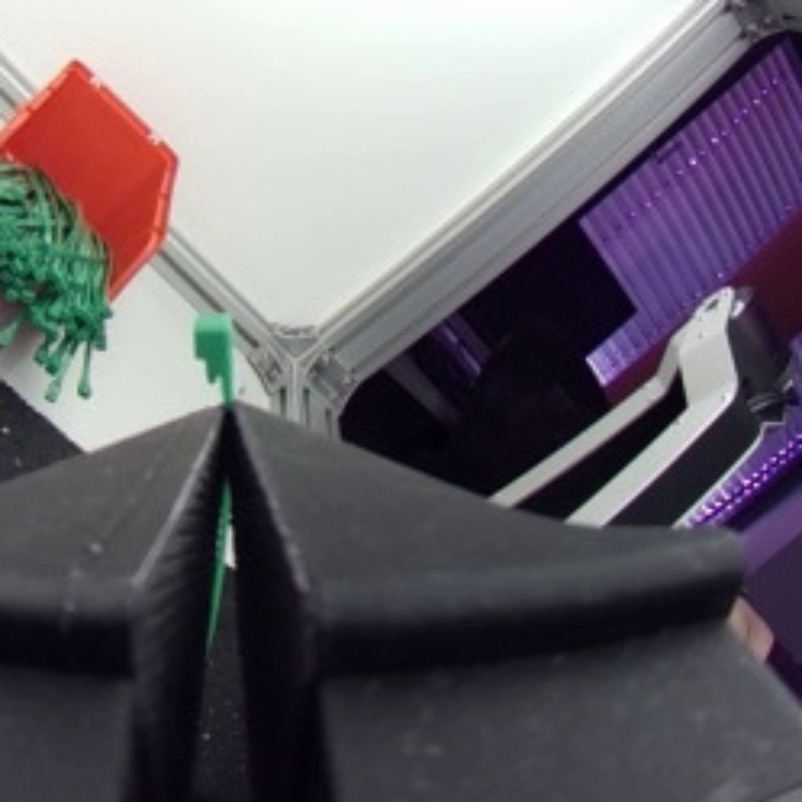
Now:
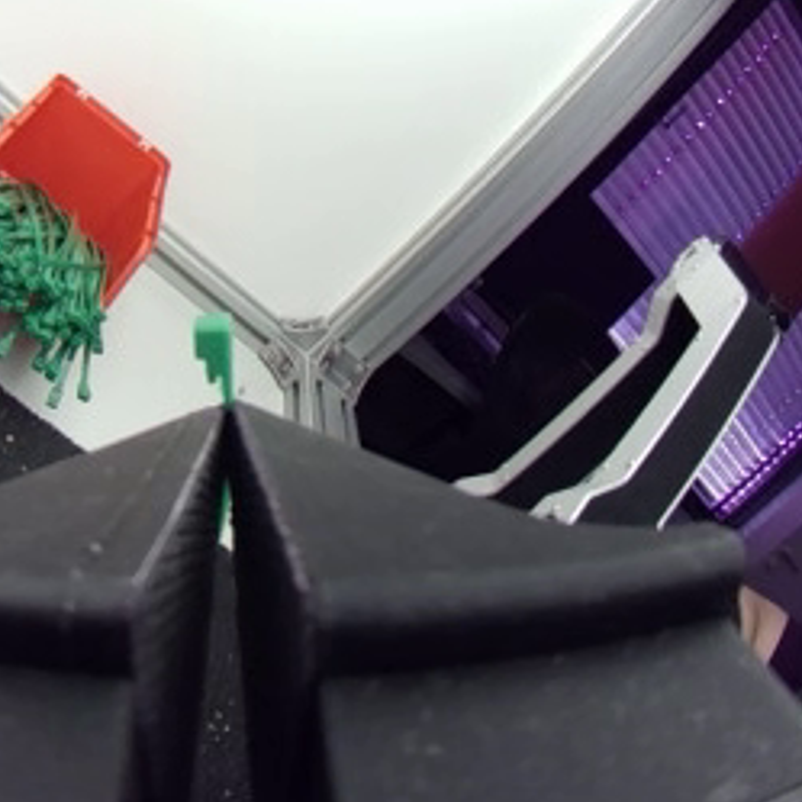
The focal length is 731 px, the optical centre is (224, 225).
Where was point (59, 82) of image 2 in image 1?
[74, 67]
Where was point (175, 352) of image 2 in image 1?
[173, 352]
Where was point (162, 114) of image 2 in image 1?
[173, 109]
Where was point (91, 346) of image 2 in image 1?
[94, 342]
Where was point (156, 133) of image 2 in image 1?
[166, 128]
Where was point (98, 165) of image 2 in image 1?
[106, 156]
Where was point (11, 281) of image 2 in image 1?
[20, 271]
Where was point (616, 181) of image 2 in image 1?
[604, 211]
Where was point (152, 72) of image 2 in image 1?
[166, 66]
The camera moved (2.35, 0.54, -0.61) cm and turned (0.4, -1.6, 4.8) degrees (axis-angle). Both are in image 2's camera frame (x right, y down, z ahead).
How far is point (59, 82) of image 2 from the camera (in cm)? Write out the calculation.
Match in image 1: (74, 67)
Lens distortion: small
With the camera's turn undone = (74, 67) rotated by (-0.4, 1.6, -4.8) degrees = (83, 85)
Shift in x = 83 − 59 = 24 px
Pixels from centre = 83 − 224 = -141 px
Depth = (focal length × move right − pixels from centre × move ahead) / shift = (731 × 2.35 − (-141) × (-0.61)) / 24 = (1717.85 − 86.01) / 24 = 1631.84 / 24 = 68.0 cm
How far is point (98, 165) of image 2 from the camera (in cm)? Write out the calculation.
Match in image 1: (106, 156)
Lens distortion: small
With the camera's turn undone = (106, 156) rotated by (-0.4, 1.6, -4.8) degrees = (122, 171)
Shift in x = 122 − 98 = 24 px
Pixels from centre = 122 − 224 = -102 px
Depth = (focal length × move right − pixels from centre × move ahead) / shift = (731 × 2.35 − (-102) × (-0.61)) / 24 = (1717.85 − 62.22) / 24 = 1655.63 / 24 = 69.0 cm
